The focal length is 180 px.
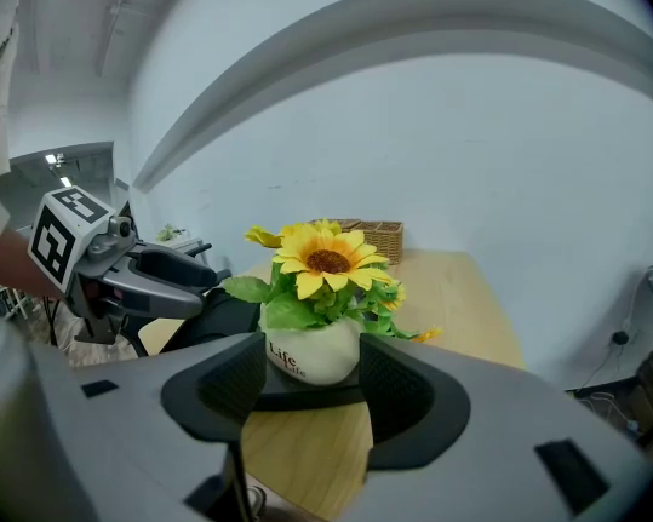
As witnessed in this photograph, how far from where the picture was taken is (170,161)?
3.457 feet

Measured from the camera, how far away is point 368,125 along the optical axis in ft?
1.535

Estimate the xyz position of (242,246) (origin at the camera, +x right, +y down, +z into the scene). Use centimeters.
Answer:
(-46.8, -7.7, 96.2)

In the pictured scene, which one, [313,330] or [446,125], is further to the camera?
[446,125]

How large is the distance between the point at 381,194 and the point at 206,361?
0.586 metres

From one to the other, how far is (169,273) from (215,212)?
97.8 cm

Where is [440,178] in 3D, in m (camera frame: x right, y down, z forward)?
(0.329, -0.226, 0.450)

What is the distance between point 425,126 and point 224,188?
3.120ft

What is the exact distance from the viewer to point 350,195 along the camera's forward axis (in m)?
0.588

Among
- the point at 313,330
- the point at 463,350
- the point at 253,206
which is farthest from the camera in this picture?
the point at 253,206

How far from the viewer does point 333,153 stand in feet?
1.806

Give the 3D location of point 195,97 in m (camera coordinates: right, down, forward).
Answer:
(-0.587, -0.736, 0.517)

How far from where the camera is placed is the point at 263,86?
0.533 metres

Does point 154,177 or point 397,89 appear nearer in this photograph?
point 397,89

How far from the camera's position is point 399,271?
445 mm

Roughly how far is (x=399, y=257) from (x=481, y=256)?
280 mm

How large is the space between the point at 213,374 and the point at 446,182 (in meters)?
0.608

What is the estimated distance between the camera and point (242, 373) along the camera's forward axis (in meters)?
0.084

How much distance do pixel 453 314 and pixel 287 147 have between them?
721mm

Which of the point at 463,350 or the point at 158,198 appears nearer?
the point at 463,350

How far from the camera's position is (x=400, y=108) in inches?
16.11

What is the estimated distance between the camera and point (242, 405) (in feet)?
0.264

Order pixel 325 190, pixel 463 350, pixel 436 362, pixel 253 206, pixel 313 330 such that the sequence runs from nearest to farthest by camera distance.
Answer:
pixel 436 362
pixel 313 330
pixel 463 350
pixel 325 190
pixel 253 206
